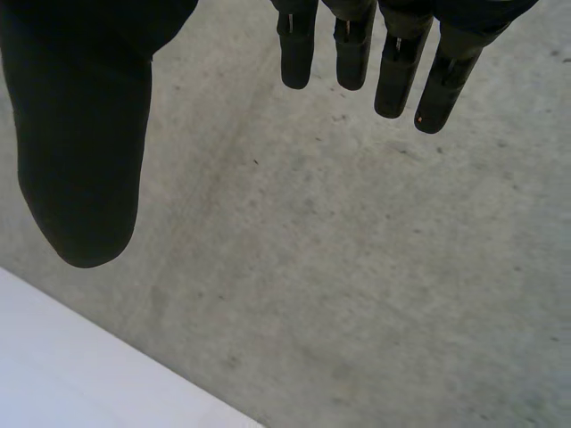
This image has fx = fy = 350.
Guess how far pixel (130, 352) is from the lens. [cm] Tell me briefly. Along the camera's viewing axis, pixel (130, 352) is 65.4 centimeters out.
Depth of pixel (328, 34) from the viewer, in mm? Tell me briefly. The z-distance from the camera to pixel (328, 34) is 668 millimeters.
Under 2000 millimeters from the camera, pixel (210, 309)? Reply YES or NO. YES.
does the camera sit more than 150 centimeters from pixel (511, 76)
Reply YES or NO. NO.
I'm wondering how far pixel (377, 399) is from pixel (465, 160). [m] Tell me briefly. As the crow flies, pixel (465, 160) to pixel (377, 399) is 0.458 meters.
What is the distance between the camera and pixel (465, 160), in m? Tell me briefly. Measured from the camera, pixel (465, 160) is 0.628 meters away.
